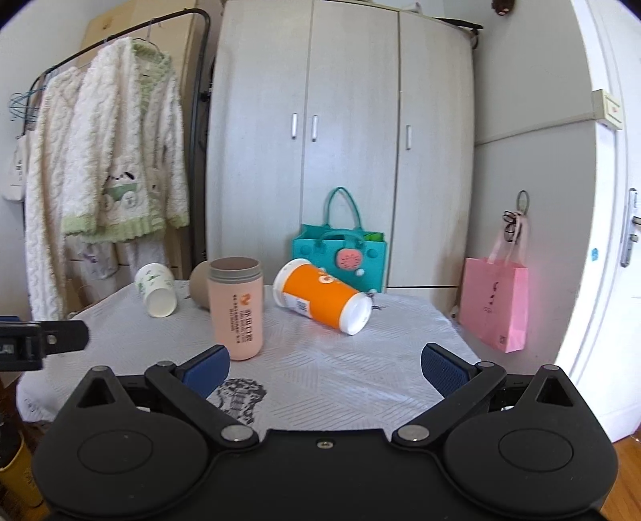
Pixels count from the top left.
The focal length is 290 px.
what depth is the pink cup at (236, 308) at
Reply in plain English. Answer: The pink cup at (236, 308) sits about 12.1 inches away.
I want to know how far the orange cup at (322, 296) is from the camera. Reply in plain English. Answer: Estimated at 16.6 inches.
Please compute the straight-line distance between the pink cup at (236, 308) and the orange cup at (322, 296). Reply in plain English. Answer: Roughly 5.8 inches.
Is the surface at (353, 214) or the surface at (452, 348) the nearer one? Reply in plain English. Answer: Pretty sure it's the surface at (452, 348).
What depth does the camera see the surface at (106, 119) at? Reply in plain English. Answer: Close to 21.4 inches.
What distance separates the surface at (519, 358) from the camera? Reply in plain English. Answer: Maybe 30.5 inches.
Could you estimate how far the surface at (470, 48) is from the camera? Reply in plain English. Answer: Its depth is about 35.6 inches.
